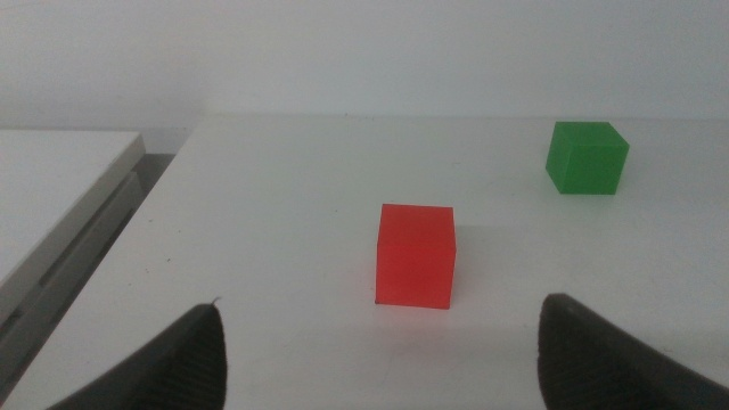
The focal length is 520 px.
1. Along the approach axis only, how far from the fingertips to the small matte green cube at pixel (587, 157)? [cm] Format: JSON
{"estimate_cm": 34.5}
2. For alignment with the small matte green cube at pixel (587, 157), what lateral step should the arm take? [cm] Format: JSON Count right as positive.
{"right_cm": 19.5}
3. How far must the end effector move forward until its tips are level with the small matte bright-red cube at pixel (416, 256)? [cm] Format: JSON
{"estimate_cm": 19.5}
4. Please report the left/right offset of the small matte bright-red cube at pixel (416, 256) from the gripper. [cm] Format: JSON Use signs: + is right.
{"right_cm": 2.9}
